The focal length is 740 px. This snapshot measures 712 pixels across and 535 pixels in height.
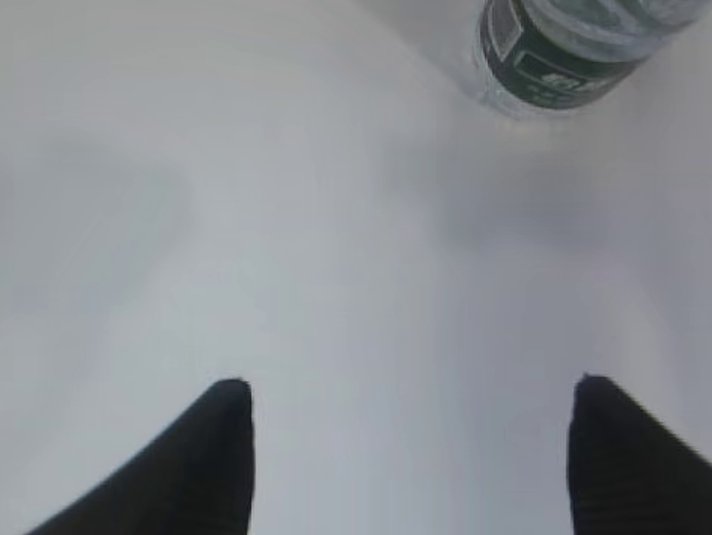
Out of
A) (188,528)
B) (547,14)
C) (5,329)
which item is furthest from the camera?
(5,329)

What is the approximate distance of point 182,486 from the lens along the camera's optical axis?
0.291 ft

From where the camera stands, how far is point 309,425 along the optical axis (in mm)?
280

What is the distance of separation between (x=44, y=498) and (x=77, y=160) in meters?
0.122

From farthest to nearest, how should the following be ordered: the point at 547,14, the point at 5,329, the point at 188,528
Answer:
the point at 5,329 → the point at 547,14 → the point at 188,528

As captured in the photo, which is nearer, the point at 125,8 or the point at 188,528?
the point at 188,528

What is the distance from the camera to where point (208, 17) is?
0.287 metres

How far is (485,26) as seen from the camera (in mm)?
256

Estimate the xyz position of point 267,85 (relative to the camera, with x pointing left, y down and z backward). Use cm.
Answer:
(3.4, -7.1, -28.7)

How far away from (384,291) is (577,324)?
7.7 centimetres

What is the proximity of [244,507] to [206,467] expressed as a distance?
21mm

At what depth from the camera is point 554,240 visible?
0.288 meters

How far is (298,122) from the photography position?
28.6 centimetres

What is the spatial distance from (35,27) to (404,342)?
0.599 feet

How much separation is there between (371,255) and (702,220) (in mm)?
134

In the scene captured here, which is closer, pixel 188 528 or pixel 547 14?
pixel 188 528

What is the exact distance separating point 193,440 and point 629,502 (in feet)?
0.184

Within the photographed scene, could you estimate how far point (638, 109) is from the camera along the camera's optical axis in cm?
29.2

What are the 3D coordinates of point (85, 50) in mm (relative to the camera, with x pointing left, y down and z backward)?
(102, -82, -285)

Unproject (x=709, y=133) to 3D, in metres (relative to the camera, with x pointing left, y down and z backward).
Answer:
(-0.144, -0.054, -0.293)

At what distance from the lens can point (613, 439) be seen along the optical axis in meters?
0.097

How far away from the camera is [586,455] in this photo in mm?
109

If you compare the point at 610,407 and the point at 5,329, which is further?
the point at 5,329
